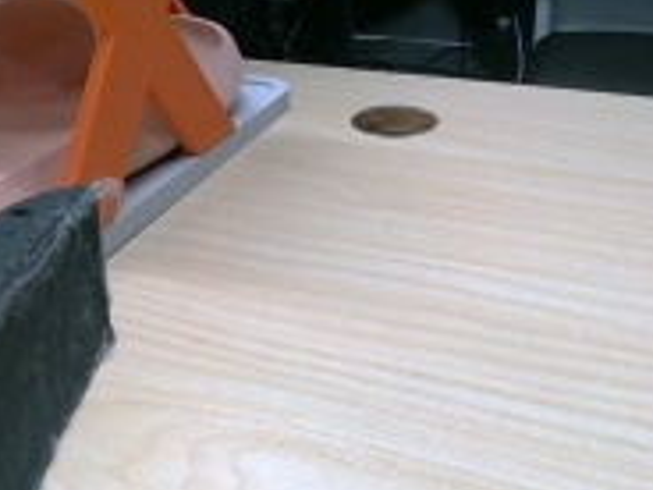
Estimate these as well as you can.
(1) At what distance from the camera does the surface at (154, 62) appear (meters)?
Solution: 0.318 meters
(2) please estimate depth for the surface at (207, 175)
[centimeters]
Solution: 37.9 centimeters
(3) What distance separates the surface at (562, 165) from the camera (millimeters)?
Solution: 384 millimeters
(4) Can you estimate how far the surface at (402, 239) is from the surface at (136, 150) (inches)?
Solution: 4.9 inches
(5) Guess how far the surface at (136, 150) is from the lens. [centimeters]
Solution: 34.2 centimeters
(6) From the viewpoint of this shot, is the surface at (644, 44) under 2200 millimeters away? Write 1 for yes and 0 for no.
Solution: 1
